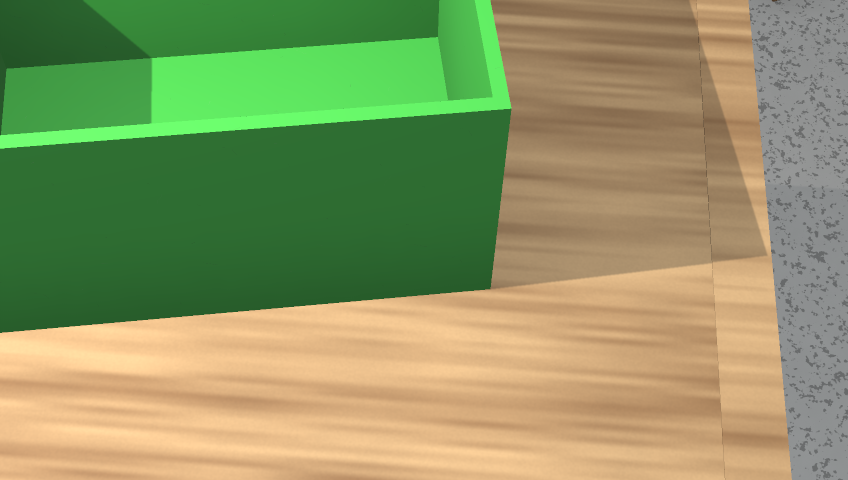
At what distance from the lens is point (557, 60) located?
0.375 meters

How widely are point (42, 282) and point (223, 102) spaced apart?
8.1cm

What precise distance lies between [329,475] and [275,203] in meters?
0.066

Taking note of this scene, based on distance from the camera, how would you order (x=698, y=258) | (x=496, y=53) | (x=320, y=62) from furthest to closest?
(x=320, y=62) → (x=698, y=258) → (x=496, y=53)

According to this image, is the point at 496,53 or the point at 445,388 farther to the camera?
the point at 445,388

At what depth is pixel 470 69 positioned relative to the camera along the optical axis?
12.04 inches

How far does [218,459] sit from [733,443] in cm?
12.2

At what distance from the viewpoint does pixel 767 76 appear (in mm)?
1665

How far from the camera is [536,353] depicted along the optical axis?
321 millimetres

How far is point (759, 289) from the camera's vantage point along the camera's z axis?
1.089 ft

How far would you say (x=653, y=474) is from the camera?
11.95 inches

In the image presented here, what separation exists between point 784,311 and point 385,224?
4.084 ft

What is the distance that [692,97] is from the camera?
1.207 ft

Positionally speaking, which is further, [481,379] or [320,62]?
[320,62]

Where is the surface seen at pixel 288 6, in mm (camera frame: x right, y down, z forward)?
(-38, -65, 357)

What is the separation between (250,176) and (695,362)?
12.1 cm

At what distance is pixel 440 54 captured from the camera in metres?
0.371

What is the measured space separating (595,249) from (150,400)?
0.120 meters

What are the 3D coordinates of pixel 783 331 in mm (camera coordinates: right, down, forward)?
(406, 103, 1455)

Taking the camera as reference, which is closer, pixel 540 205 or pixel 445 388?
pixel 445 388

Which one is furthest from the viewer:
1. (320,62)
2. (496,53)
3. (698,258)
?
(320,62)

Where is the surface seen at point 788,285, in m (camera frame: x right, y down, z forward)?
(0.421, 0.053, 1.489)

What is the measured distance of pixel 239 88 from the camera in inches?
14.28
